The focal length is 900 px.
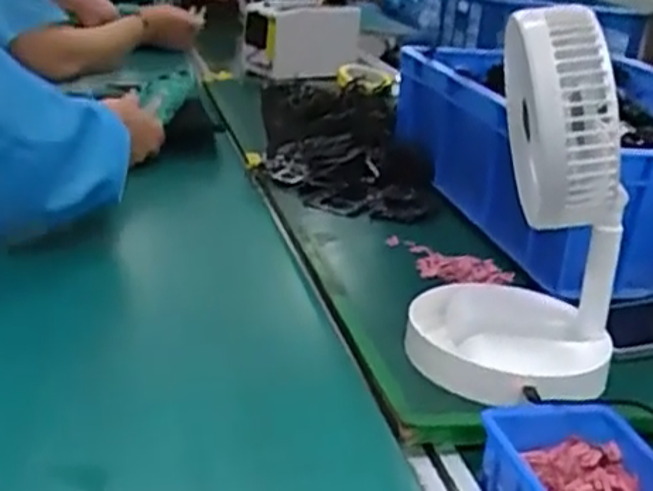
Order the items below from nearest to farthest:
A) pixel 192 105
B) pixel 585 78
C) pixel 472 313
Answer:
pixel 585 78 → pixel 472 313 → pixel 192 105

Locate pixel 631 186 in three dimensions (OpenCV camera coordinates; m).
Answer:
(0.257, -0.050, 0.764)

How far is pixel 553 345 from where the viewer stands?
71.5cm

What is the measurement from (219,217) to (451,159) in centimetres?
31.9

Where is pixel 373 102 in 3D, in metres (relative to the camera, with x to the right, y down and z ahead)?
(0.070, -0.212, 1.330)

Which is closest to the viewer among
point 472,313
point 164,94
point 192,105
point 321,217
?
point 472,313

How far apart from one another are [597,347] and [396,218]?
1.143 feet

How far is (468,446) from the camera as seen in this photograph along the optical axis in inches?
25.46

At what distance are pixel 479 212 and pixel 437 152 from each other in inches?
5.38

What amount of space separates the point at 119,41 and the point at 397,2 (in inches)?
52.68

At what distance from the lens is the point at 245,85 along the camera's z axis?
66.51 inches

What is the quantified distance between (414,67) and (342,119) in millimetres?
198

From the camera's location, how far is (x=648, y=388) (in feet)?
2.452

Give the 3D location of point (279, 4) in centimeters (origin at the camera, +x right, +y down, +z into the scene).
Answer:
(-7.8, -39.4, 145.8)

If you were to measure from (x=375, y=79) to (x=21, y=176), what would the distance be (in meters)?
0.684

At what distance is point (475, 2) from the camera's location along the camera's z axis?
2.626 meters

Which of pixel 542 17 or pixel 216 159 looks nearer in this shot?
pixel 542 17

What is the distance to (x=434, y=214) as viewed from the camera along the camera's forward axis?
1.015 metres

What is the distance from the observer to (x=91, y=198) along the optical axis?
2.836 ft

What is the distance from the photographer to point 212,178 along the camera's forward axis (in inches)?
45.54

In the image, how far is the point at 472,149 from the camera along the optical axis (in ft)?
3.207

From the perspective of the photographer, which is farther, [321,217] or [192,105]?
[192,105]

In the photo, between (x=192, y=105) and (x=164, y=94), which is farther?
(x=192, y=105)
